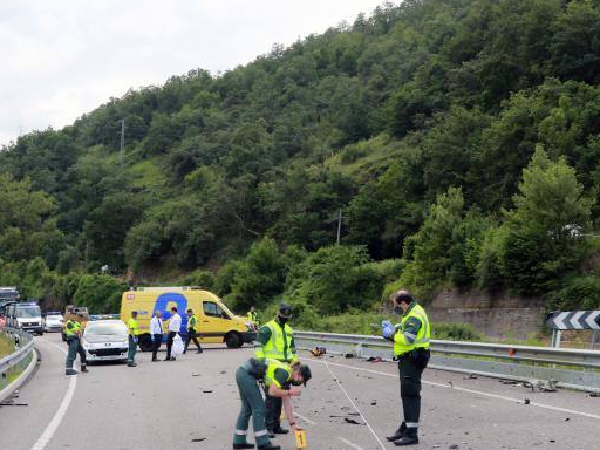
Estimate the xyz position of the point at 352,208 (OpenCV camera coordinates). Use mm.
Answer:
(4986, -1608, 75832)

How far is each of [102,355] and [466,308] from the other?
2775cm

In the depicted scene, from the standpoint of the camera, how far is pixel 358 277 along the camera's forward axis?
58.4 meters

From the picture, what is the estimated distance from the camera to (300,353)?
28.9 meters

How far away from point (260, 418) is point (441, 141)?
6506cm

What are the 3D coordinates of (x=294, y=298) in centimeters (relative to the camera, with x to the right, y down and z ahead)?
(-41, 567, 6097)

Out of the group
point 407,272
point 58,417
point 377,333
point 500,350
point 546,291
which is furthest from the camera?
point 407,272

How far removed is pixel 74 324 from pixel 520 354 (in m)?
11.6

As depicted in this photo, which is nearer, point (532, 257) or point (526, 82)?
point (532, 257)

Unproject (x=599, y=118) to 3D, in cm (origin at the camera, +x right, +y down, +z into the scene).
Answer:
(2268, -801, 6041)

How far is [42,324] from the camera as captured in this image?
52.2 m

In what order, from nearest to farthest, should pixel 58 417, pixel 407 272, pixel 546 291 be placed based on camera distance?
pixel 58 417, pixel 546 291, pixel 407 272

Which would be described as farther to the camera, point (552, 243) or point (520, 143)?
point (520, 143)

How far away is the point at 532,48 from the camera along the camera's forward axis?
253 ft

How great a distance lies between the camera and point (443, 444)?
907cm

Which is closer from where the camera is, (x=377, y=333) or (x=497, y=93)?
(x=377, y=333)

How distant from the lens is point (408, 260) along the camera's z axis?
6067cm

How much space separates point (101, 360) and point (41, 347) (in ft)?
43.8

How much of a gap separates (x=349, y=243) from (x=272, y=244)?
24.7 ft

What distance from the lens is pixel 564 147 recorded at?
188 feet

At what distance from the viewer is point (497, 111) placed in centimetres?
7847

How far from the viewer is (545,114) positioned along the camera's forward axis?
63036 mm

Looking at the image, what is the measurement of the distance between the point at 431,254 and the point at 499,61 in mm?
34881
